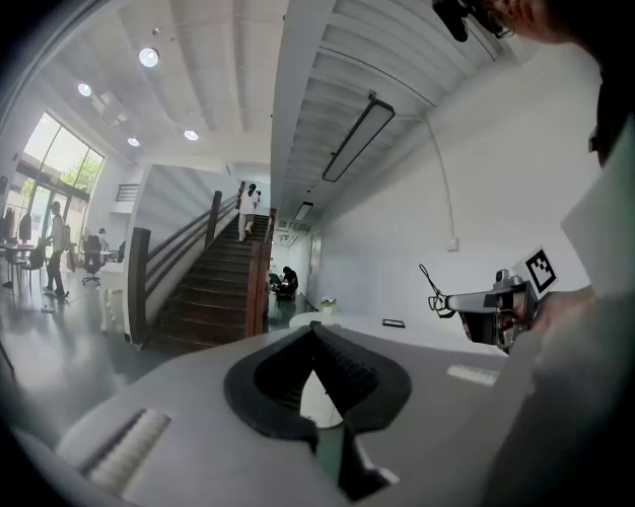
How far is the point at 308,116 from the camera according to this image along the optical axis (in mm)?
1251

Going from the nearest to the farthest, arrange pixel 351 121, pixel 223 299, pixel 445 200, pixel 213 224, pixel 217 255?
pixel 445 200
pixel 351 121
pixel 223 299
pixel 217 255
pixel 213 224

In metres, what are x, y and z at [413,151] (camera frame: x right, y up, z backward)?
(0.966, 1.021, -1.228)

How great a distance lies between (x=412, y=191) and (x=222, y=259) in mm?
3158

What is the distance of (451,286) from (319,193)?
2.774 m

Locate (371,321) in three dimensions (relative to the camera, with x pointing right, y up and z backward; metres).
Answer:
(0.398, -0.501, -1.036)

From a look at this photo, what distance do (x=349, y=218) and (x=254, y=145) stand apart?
4.474 m

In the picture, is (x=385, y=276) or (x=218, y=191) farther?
(x=218, y=191)

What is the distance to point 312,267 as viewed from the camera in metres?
4.281

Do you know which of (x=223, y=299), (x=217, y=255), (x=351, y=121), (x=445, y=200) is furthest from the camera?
(x=217, y=255)

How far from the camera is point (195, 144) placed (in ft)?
12.628

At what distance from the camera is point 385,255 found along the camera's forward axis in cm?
159.3

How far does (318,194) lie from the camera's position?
3084 mm

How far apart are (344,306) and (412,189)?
1.863 m

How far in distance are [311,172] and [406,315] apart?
235.8cm

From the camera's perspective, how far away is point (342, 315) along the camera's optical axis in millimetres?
1139

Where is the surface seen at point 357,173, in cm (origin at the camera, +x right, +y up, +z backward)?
(64.3, 127.2, -224.8)

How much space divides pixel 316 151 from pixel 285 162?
44.6 centimetres

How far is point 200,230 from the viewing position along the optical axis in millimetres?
2572

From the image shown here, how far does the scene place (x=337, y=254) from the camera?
2.819m

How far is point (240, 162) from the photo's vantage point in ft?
16.800

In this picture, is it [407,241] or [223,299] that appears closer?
[407,241]

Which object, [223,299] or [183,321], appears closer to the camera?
[183,321]
